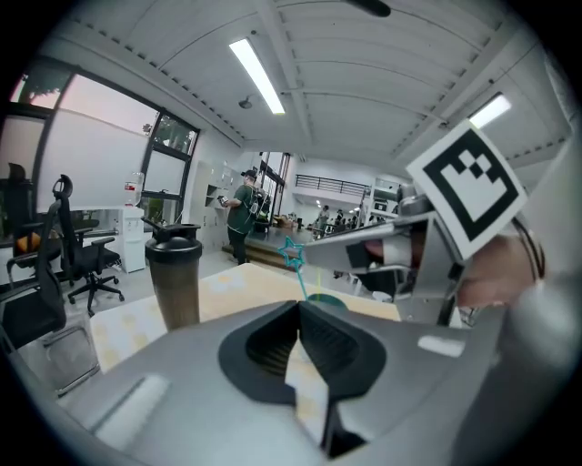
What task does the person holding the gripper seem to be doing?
Handling items on a table
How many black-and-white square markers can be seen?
There is one black-and-white square marker.
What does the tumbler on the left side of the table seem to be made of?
Plastic
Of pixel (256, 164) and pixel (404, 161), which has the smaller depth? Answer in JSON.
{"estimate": "pixel (404, 161)"}
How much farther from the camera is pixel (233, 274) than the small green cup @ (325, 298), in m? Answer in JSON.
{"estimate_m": 0.24}
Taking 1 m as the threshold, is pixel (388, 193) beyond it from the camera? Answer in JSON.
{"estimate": true}
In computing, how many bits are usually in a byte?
Eight bits
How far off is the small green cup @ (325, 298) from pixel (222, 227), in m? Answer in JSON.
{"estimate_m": 3.07}
